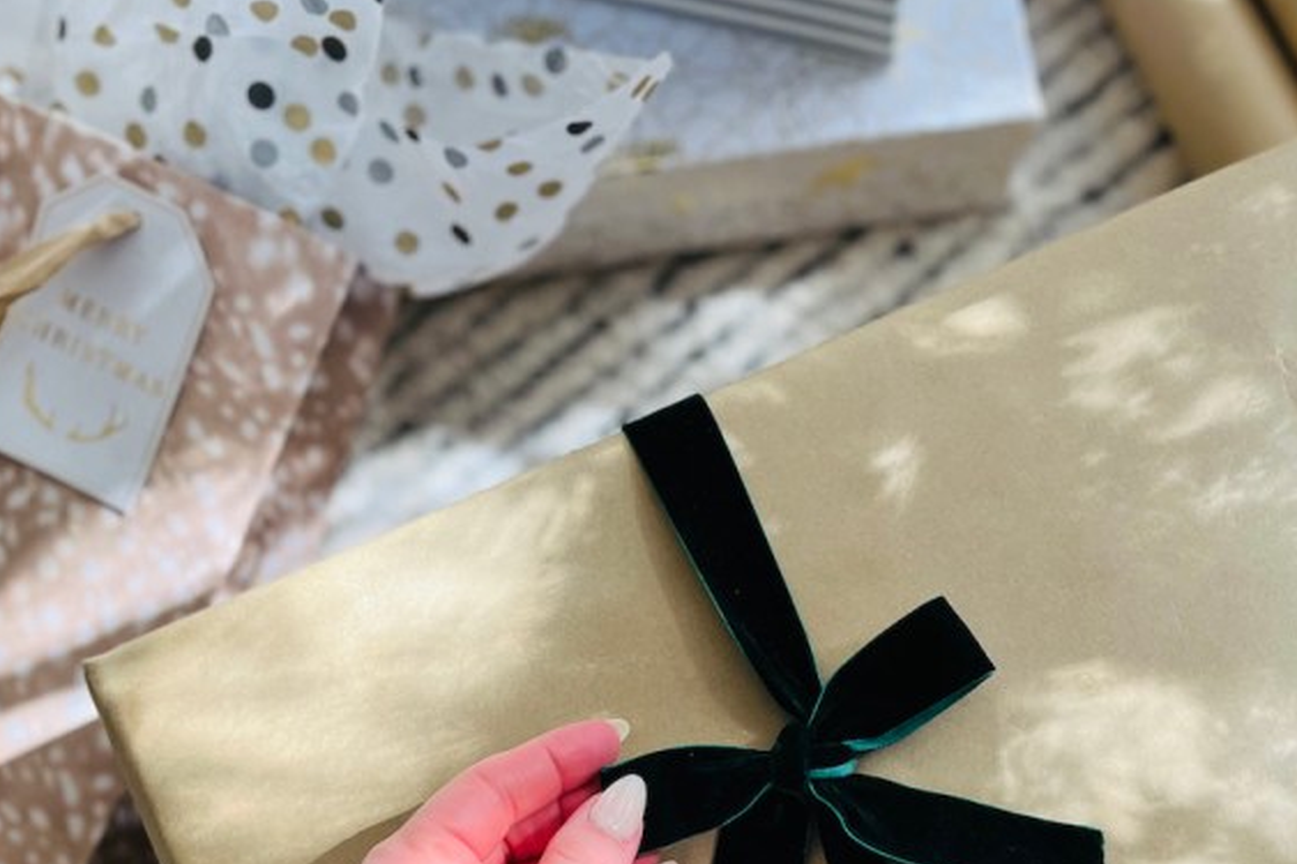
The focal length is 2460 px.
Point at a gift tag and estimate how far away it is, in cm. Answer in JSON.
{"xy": [95, 349], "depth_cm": 74.6}
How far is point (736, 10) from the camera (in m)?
0.791
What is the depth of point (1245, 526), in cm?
64.4
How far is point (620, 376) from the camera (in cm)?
87.0
